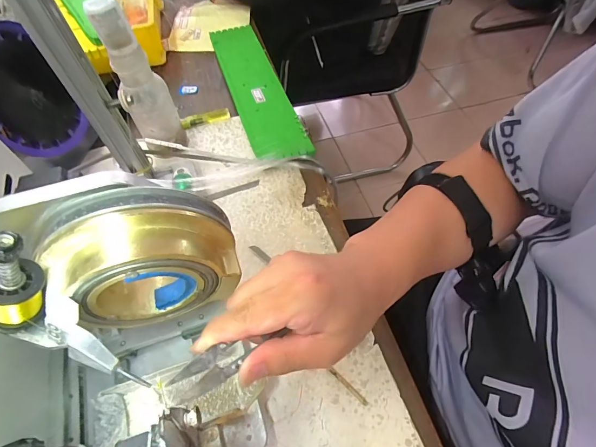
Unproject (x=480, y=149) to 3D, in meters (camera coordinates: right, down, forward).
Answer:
(0.177, -0.072, 0.331)

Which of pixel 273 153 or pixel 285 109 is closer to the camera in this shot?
pixel 273 153

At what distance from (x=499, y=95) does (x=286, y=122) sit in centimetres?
140.1

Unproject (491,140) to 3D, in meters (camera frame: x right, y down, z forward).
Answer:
(0.184, -0.079, 0.323)

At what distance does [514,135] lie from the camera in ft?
1.031

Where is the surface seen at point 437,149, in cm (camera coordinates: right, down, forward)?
(57.5, -30.4, 139.9)

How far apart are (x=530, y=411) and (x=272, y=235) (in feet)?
0.947

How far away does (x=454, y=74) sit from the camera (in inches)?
65.23

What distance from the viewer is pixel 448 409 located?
1.197ft

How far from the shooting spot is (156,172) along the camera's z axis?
0.436 meters

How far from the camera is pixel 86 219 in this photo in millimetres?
182

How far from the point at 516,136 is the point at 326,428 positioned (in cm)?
31.5

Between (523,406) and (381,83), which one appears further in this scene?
(381,83)

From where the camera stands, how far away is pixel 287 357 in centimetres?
21.7

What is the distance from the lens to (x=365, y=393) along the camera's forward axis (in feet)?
1.042

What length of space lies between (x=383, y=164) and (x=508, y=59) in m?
0.877

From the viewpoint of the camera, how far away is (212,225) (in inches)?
8.62

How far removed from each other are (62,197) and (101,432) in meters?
0.193

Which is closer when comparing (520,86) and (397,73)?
(397,73)

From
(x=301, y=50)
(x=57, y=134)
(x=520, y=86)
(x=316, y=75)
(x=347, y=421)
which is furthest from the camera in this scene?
(x=520, y=86)

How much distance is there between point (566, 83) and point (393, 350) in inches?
10.87

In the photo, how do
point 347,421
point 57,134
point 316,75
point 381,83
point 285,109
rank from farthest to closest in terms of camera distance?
1. point 381,83
2. point 316,75
3. point 285,109
4. point 57,134
5. point 347,421

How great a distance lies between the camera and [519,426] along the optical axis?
0.828 feet
